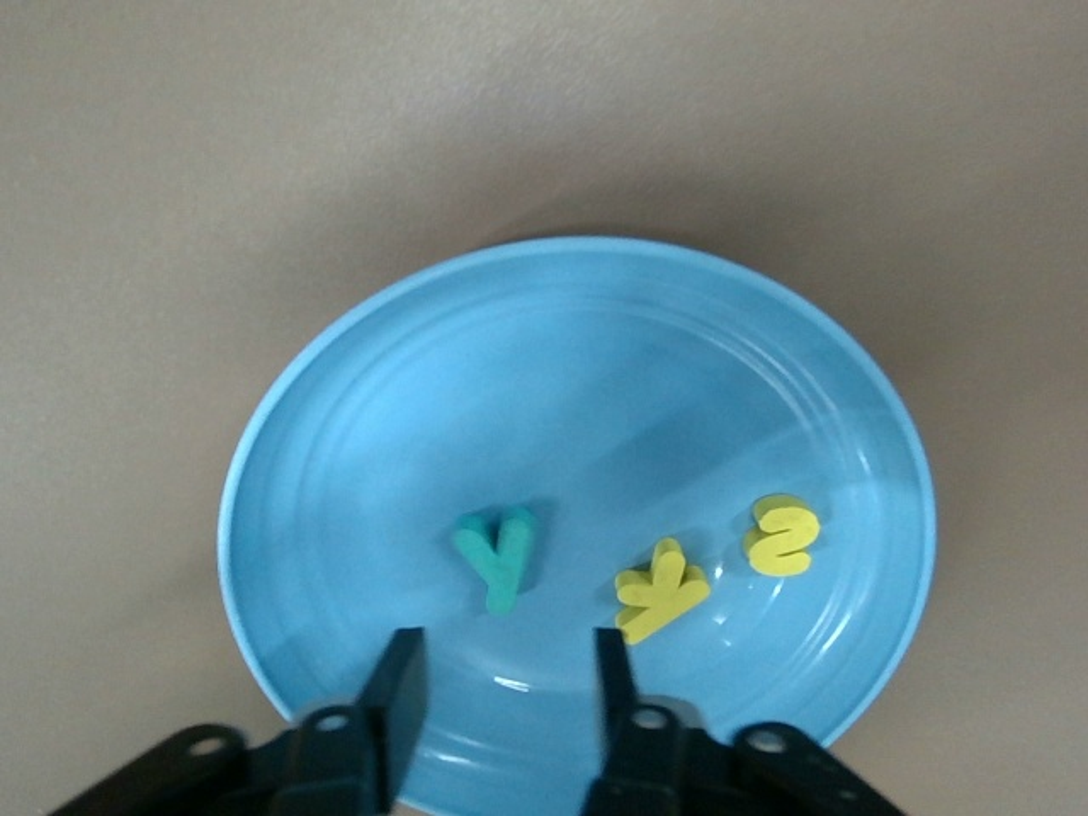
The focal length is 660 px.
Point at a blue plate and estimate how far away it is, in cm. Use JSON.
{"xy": [629, 390], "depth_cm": 18.0}
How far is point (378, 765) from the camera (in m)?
0.12
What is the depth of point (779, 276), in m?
0.17
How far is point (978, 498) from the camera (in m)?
0.20
